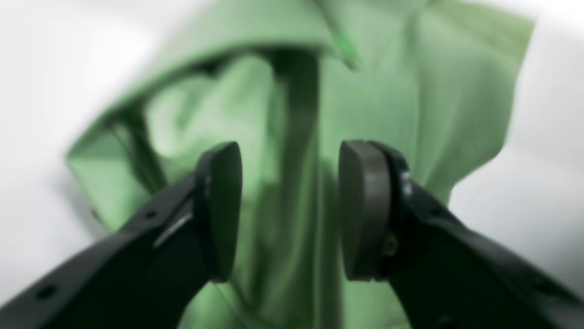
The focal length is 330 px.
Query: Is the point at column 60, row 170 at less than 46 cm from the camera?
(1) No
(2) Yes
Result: (2) Yes
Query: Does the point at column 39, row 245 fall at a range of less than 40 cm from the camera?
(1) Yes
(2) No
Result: (1) Yes
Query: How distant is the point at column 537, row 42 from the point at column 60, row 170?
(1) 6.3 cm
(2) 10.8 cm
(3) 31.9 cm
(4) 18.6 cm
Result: (3) 31.9 cm
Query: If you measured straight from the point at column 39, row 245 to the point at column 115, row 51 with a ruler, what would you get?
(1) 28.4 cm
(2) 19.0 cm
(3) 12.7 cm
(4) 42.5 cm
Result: (3) 12.7 cm
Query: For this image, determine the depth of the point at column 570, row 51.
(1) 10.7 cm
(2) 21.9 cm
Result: (2) 21.9 cm
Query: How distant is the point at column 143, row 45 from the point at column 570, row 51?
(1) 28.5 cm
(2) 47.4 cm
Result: (1) 28.5 cm
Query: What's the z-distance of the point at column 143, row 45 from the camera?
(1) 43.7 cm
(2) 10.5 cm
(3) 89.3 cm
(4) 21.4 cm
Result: (4) 21.4 cm
